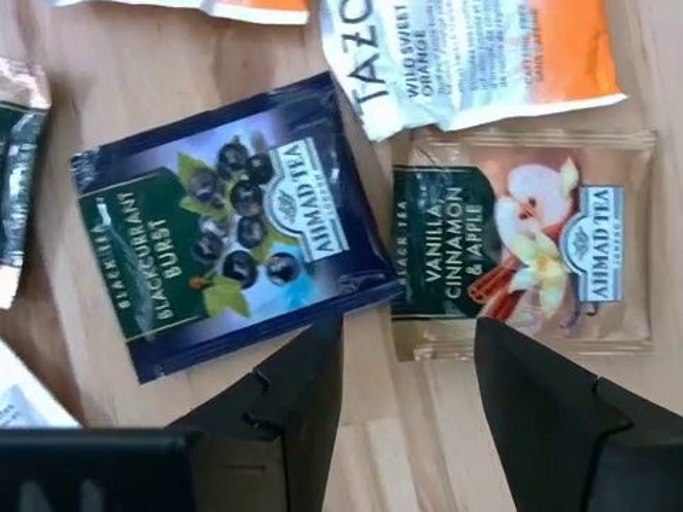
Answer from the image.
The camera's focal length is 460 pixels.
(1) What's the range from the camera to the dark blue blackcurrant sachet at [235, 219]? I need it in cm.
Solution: Looks like 12.9 centimetres.
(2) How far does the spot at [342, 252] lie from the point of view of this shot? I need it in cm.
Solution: It's about 12.7 centimetres away.
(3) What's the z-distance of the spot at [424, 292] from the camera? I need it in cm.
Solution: The spot at [424, 292] sits about 12.9 centimetres away.
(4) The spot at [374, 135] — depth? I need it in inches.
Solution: I'd say 5.0 inches.
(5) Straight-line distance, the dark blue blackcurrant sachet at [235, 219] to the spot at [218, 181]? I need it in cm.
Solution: Close to 1.2 centimetres.
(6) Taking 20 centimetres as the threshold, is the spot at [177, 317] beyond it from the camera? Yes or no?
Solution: No.
